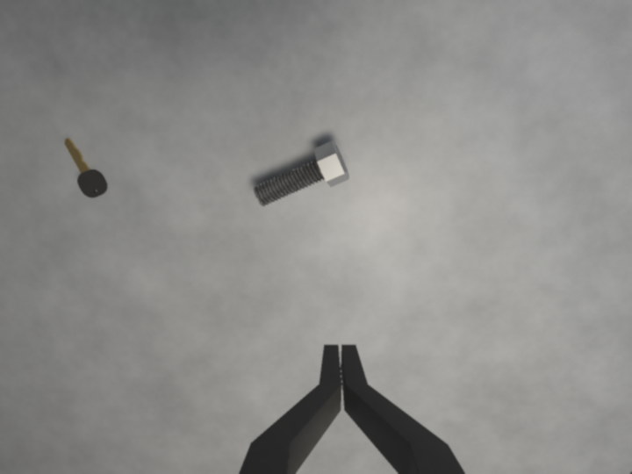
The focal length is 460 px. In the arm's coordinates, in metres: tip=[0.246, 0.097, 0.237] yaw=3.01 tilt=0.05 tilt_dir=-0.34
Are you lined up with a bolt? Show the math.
Bolt: at (305, 175)
Spot straight below the gripper: (339, 196)
Gap right in the picture: about -0.028 m
Gap up in the picture: about 0.022 m
Picture right, in the arm's axes = (cos(yaw), sin(yaw)) = (cos(3.01), sin(3.01)) = (-0.991, 0.131)
Picture up, in the arm's axes = (-sin(yaw), cos(yaw)) = (-0.131, -0.991)
Move = gap right * picture right + gap up * picture up = -0.028 * (-0.991, 0.131) + 0.022 * (-0.131, -0.991) = (0.025, -0.025) m
Target = tip + move = (0.246, 0.097) + (0.025, -0.025) = (0.271, 0.072) m
Length of the move = sqrt(0.025^2 + (-0.025)^2) = 0.035 m
Lined up (within 0.02 m)? 0.035 >= 0.02, so no
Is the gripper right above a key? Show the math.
Key: at (87, 175)
Spot straight below the gripper: (339, 196)
Gap right in the picture: about -0.228 m
Gap up in the picture: about 0.015 m
Picture right, in the arm's axes = (cos(yaw), sin(yaw)) = (cos(3.01), sin(3.01)) = (-0.991, 0.131)
Picture up, in the arm's axes = (-sin(yaw), cos(yaw)) = (-0.131, -0.991)
Move = gap right * picture right + gap up * picture up = -0.228 * (-0.991, 0.131) + 0.015 * (-0.131, -0.991) = (0.224, -0.045) m
Target = tip + move = (0.246, 0.097) + (0.224, -0.045) = (0.470, 0.052) m
Length of the move = sqrt(0.224^2 + (-0.045)^2) = 0.228 m
Lined up (within 0.02 m)? 0.228 >= 0.02, so no
